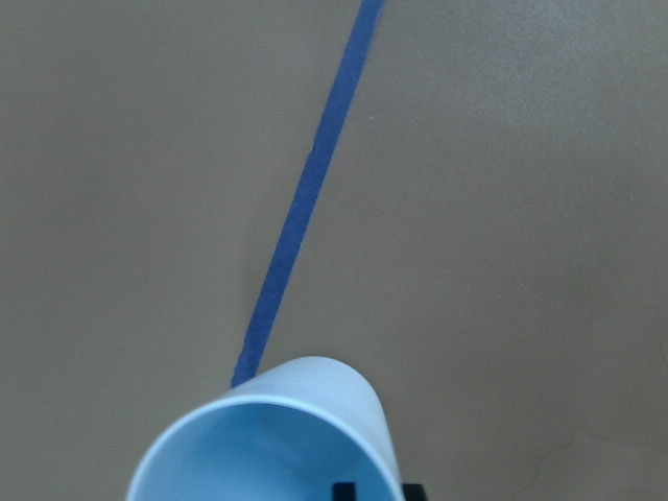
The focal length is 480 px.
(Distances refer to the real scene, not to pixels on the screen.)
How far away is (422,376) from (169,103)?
159mm

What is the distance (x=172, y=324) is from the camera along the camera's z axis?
213 mm

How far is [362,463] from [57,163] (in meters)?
0.188

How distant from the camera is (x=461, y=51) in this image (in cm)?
19.4

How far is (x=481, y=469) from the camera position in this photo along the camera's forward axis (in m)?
0.198

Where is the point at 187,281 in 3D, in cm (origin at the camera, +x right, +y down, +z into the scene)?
(-6.5, 1.4, 21.2)

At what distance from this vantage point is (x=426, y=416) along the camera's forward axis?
0.200m

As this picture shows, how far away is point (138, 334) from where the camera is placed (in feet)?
0.707

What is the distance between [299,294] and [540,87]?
12.9 centimetres

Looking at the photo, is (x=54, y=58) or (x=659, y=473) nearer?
(x=659, y=473)

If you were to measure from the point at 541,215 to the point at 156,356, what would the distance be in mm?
175

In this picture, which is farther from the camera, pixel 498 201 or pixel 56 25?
pixel 56 25

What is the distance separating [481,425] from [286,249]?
10.9 centimetres

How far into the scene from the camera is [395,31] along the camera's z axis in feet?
0.648

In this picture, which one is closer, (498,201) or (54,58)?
(498,201)

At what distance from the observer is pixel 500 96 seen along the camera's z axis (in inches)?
7.60

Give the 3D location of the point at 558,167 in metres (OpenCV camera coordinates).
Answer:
(0.089, -0.032, 0.191)

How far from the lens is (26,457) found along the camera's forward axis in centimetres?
22.4

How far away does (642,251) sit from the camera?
7.42 inches

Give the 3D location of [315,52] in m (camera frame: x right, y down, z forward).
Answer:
(-0.008, -0.082, 0.202)

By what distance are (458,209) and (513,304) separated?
44mm
